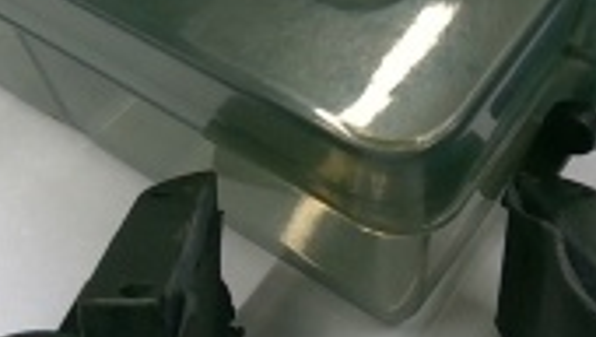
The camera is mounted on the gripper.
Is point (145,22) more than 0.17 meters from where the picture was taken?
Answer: nope
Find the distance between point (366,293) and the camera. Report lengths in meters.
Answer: about 0.093 meters
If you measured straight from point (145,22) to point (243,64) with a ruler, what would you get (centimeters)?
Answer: about 1.1 centimeters
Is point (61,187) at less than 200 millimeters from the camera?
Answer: yep
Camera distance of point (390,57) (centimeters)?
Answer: about 6.8 centimeters
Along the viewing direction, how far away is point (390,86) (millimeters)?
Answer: about 66 millimeters
